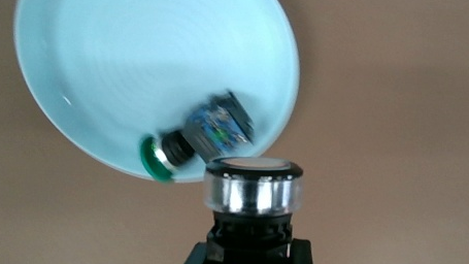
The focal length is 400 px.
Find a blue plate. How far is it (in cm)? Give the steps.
Position in the image: (141, 20)
Opposite edges: (23, 72), (286, 17)
Size in the image = √((286 − 23)² + (72 − 17)²) = 269 px
Actual size ≈ 18.1 cm
Depth = focal length × actual size ÷ size in the image = 400 × 18.1 ÷ 269 = 26.9 cm
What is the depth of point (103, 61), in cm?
28.3
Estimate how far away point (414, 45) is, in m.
0.277
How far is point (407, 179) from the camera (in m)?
0.335
